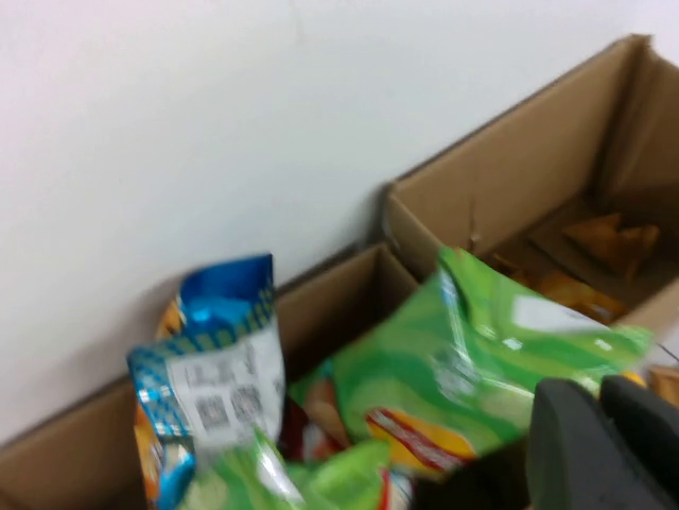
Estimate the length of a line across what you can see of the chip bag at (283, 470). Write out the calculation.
Physical size ≈ 10.5 cm
Opposite edges: (208, 470), (385, 470)
Apparent size = 385 - 208 = 177 px
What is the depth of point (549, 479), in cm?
10.0
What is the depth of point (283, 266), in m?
0.484
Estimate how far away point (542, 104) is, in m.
0.514
